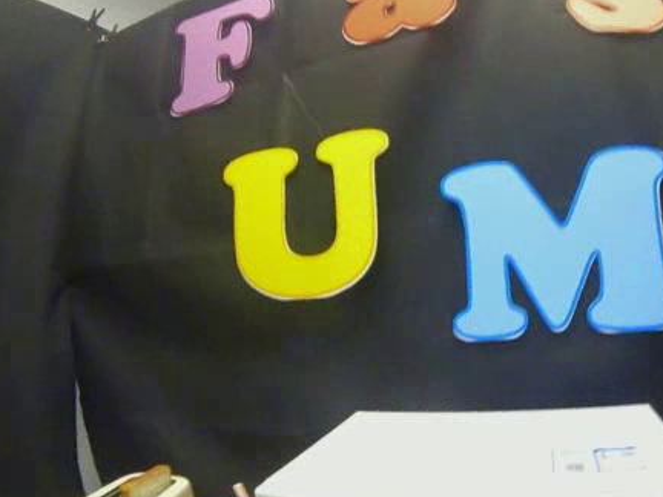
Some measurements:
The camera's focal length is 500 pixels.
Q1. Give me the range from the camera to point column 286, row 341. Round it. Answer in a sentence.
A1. I'd estimate 83 cm.

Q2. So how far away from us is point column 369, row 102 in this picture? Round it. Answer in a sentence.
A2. I'd estimate 84 cm.

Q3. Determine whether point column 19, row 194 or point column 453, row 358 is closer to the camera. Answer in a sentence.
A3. Pretty sure it's point column 453, row 358.

